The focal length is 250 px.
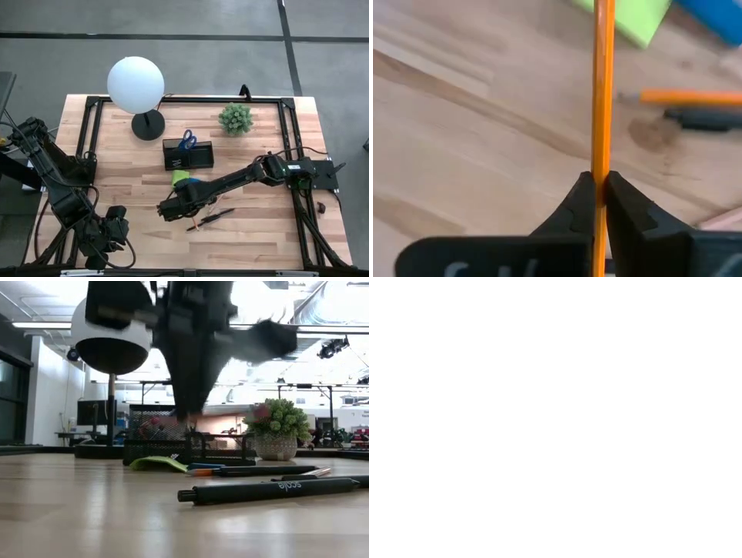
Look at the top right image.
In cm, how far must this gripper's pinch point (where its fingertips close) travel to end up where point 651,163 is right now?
7.2

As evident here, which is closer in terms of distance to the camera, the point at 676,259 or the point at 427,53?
the point at 676,259

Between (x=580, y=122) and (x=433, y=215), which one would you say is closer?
(x=580, y=122)

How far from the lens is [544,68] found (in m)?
0.161

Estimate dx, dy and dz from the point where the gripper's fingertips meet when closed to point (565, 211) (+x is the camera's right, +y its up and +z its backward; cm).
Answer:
(-1.7, -0.1, 3.8)

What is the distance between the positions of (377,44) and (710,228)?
0.256 meters

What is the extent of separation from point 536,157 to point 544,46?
72 millimetres

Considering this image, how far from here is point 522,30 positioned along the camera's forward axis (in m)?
0.158

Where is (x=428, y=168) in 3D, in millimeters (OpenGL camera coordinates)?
(-90, -21, -182)

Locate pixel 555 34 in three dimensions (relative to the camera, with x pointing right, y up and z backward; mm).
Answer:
(-1, 65, -156)

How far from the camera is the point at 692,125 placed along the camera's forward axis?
0.152 metres

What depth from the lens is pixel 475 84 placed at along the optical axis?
16.8cm

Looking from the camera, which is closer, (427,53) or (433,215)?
(427,53)

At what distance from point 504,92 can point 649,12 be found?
0.101 metres

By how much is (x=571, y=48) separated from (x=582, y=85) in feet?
0.078

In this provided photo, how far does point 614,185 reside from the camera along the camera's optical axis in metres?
0.087

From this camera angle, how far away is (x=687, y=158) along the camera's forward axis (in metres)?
0.161

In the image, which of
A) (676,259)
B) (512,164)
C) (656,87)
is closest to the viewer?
(676,259)

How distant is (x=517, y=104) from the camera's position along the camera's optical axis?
16.7 cm

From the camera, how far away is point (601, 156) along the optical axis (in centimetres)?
9.8

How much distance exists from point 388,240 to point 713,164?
0.794ft

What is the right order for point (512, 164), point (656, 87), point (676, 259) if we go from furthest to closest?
1. point (512, 164)
2. point (656, 87)
3. point (676, 259)

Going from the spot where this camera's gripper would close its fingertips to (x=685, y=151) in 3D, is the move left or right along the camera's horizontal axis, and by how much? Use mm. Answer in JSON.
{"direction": "right", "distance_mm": 66}

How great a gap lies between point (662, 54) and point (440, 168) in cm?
16.7

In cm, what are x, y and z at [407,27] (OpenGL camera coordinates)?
(-9.5, 7.1, -16.6)

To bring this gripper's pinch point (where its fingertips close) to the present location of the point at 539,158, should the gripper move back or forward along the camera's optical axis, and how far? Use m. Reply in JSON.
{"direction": "forward", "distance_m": 0.064}

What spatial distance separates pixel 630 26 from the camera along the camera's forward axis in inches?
5.52
